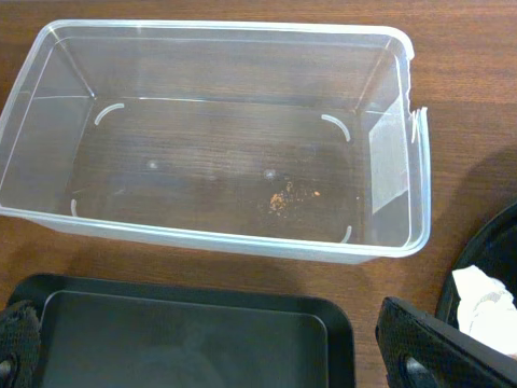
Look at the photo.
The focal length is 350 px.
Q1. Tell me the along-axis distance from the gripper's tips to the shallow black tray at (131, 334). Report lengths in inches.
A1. 5.8 in.

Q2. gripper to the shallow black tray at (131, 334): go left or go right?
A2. Left.

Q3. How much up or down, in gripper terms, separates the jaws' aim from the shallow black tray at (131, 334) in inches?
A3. 6.6 in down.

